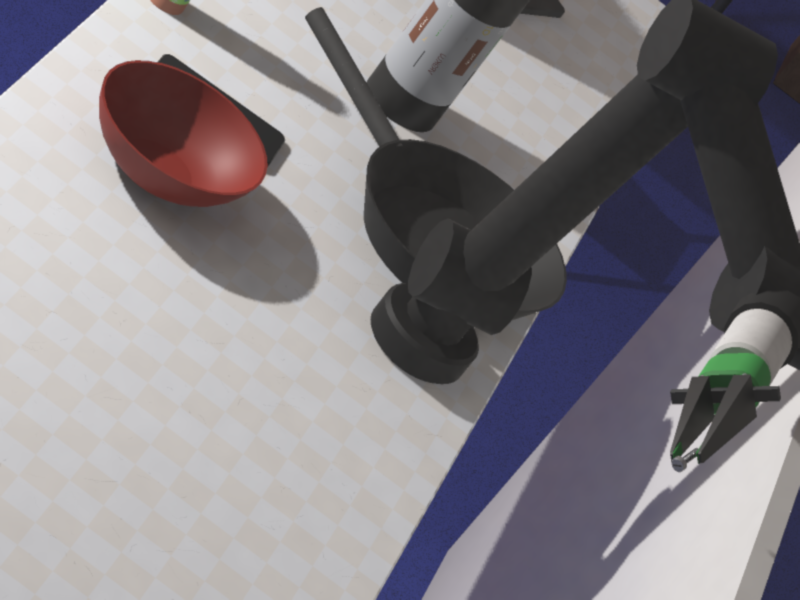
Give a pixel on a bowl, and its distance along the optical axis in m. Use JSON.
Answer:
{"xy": [178, 135], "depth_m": 2.652}

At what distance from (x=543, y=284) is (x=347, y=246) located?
227 mm

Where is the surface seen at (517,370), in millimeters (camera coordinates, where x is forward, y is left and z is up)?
(4434, -190, -114)

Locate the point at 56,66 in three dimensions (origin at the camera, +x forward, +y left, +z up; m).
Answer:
(2.640, 0.330, 0.225)

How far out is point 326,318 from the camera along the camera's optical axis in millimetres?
2593

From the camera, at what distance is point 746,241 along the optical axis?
228.0 cm

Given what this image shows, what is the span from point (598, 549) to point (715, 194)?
0.613 m

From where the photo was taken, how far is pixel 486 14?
9.305ft

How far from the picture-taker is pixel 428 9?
2.869 meters

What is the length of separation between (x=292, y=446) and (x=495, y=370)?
33.2 cm

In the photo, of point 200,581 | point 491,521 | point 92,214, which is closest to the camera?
point 200,581

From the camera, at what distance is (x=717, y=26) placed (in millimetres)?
2282

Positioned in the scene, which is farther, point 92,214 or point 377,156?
point 377,156

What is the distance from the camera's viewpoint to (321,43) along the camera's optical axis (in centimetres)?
283.8

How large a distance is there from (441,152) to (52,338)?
634 mm

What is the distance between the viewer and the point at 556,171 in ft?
7.989

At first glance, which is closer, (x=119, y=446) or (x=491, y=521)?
(x=119, y=446)

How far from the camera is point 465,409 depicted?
261.4cm
